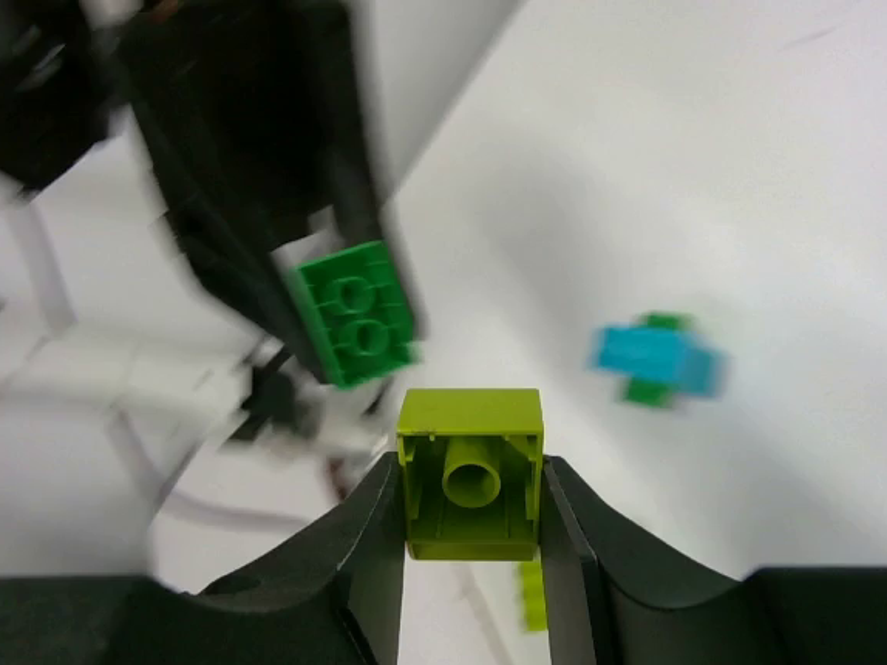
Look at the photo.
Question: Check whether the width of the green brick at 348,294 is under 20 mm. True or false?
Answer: False.

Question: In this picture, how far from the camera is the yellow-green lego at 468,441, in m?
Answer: 0.139 m.

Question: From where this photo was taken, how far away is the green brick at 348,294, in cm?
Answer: 22.5 cm.

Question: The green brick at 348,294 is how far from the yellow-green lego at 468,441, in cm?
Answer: 10.8 cm.

